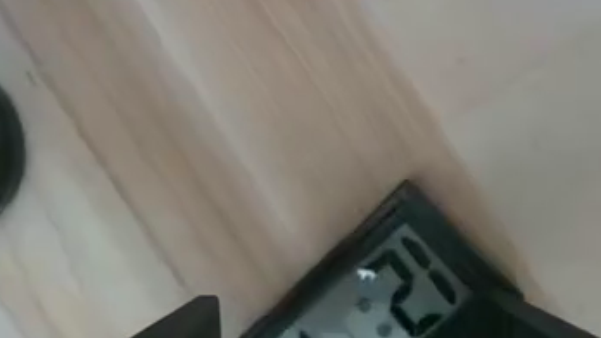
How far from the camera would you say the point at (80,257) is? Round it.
6 in.
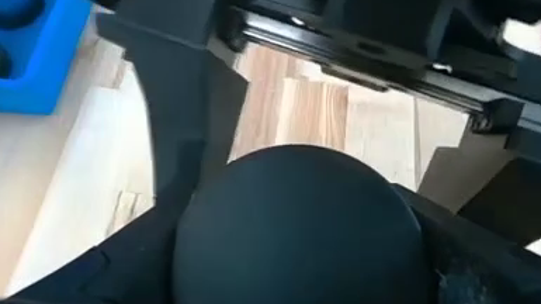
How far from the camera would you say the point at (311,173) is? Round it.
3 in.
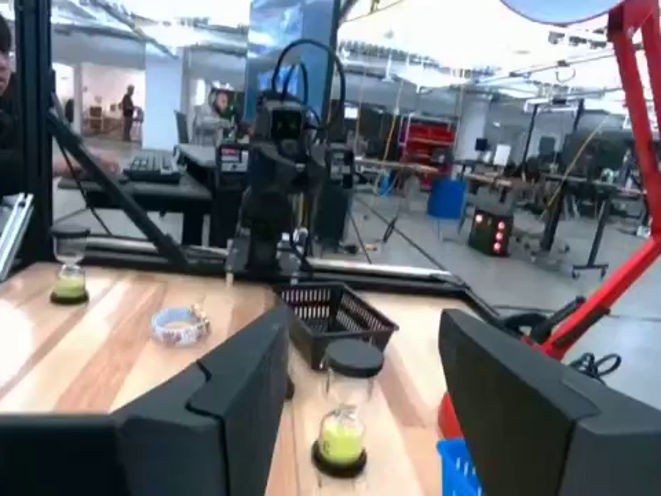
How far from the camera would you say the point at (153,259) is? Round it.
29 in.
